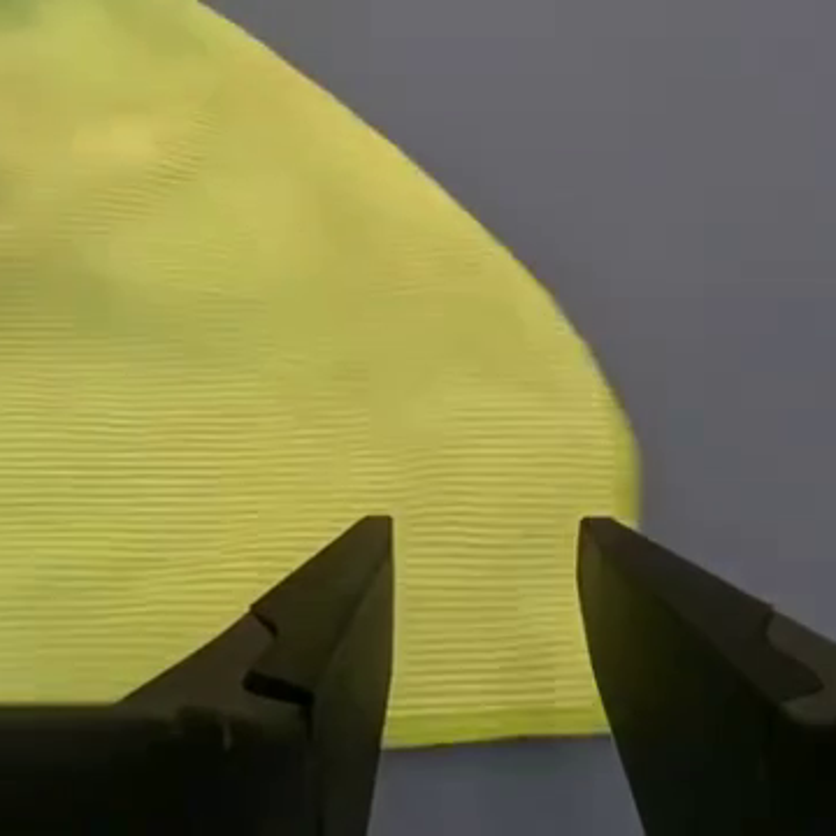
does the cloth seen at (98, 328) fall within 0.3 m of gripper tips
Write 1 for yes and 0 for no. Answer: 1
